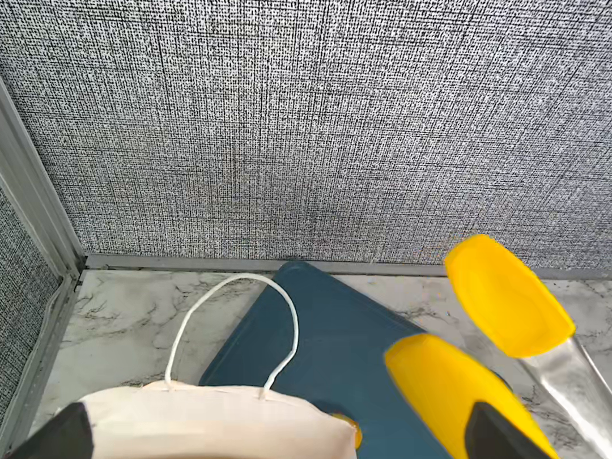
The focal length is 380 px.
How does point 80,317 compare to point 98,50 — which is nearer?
point 98,50

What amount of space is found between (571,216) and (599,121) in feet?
0.560

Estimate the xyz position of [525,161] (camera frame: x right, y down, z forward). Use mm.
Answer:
(306, -93, 569)

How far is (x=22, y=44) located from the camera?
386 mm

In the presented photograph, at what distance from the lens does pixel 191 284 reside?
59.6 centimetres

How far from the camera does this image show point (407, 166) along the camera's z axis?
557 mm

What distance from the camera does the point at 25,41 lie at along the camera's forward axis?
384mm

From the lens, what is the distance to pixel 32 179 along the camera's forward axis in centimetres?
47.5

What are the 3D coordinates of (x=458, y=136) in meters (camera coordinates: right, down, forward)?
(0.203, -0.120, 0.529)

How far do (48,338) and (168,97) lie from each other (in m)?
0.392

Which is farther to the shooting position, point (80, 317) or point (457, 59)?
point (80, 317)

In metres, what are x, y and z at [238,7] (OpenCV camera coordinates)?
(-0.072, -0.221, 0.384)

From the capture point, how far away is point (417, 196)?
59.7 centimetres

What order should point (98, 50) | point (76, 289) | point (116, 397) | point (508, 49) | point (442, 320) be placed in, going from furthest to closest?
point (442, 320)
point (76, 289)
point (508, 49)
point (98, 50)
point (116, 397)

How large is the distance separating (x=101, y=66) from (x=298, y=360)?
44.1cm

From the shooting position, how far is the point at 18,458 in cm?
7.1

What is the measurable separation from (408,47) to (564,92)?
0.213 metres

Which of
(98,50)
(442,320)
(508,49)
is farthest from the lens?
(442,320)

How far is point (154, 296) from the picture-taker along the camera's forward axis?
57.5 cm

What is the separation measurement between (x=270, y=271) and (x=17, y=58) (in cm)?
44.1

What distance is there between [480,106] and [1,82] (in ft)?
1.902

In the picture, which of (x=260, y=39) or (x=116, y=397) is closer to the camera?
(x=116, y=397)

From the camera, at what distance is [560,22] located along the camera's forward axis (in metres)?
0.431
